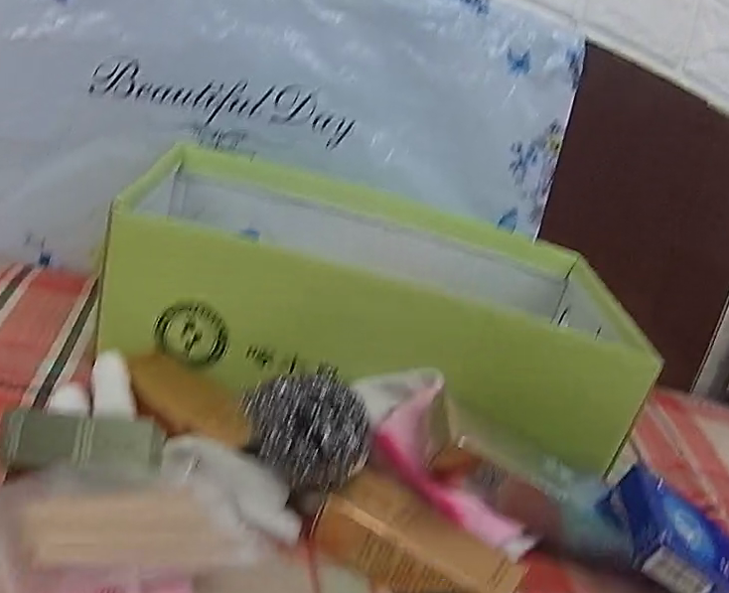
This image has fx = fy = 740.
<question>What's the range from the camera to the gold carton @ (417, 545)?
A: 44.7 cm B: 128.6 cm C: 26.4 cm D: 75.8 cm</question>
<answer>C</answer>
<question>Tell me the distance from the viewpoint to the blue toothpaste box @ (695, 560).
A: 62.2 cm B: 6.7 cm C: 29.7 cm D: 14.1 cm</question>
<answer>C</answer>
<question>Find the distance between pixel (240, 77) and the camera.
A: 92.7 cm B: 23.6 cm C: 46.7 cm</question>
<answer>C</answer>
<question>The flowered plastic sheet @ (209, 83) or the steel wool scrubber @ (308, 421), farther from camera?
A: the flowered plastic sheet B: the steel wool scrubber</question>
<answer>A</answer>
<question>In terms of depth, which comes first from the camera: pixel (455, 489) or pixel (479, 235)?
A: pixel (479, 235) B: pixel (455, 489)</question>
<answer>B</answer>
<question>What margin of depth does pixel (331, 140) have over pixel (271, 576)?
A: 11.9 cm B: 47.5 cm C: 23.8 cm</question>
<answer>C</answer>
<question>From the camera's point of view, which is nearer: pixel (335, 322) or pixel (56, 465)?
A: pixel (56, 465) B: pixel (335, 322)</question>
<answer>A</answer>
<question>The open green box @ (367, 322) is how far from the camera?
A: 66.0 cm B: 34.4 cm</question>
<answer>B</answer>
